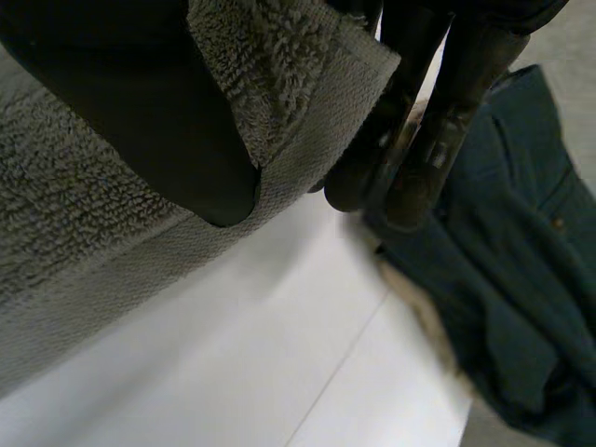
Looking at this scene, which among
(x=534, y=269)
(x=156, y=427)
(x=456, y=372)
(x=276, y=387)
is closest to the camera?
(x=156, y=427)

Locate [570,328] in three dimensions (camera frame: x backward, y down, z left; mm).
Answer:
(-216, 64, -164)

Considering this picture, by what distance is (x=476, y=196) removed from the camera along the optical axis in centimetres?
21.0

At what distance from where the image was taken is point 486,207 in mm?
212

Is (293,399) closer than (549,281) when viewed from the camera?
Yes

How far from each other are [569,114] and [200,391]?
61.0 centimetres

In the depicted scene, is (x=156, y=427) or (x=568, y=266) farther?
(x=568, y=266)

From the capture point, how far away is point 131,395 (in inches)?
5.67

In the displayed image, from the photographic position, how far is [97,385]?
137 millimetres

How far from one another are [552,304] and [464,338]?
57 mm

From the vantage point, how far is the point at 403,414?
9.52 inches

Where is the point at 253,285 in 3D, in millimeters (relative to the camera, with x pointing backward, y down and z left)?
(-192, 34, 21)

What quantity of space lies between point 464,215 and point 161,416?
0.604ft

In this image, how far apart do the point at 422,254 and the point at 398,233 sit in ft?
0.06

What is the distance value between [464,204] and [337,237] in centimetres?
7.9

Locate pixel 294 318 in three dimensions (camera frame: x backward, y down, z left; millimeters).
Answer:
(-203, 54, 0)

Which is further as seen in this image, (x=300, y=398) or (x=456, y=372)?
(x=456, y=372)

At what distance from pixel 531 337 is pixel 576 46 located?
472mm

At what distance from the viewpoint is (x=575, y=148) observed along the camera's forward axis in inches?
21.11

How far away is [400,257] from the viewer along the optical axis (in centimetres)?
21.5

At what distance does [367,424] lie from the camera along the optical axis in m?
0.22

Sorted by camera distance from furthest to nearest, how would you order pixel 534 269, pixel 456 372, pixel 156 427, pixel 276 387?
pixel 456 372, pixel 534 269, pixel 276 387, pixel 156 427

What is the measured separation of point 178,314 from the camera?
162mm
